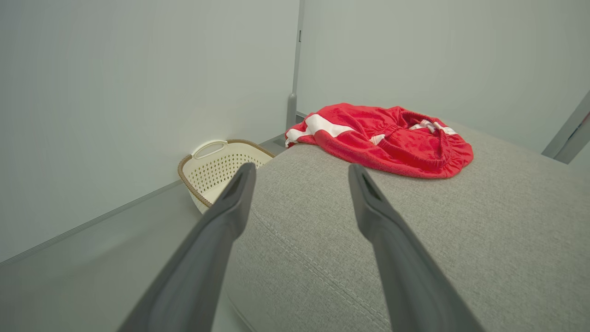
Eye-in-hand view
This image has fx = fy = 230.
Who's closer to the camera, the surface at (x=321, y=120) or the surface at (x=308, y=243)? the surface at (x=308, y=243)
Give the depth of the surface at (x=68, y=74) relative to the camera. Measure in centimetres. 37.3 cm or so.
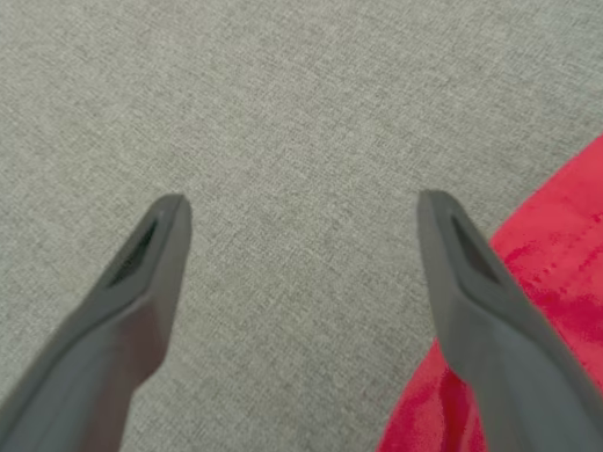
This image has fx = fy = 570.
Who's closer to the camera, the surface at (x=178, y=173) or the surface at (x=97, y=386)? the surface at (x=97, y=386)
Give the depth of the surface at (x=368, y=73) relative to the camera. Measure in centimetres. 21.7 cm or so.
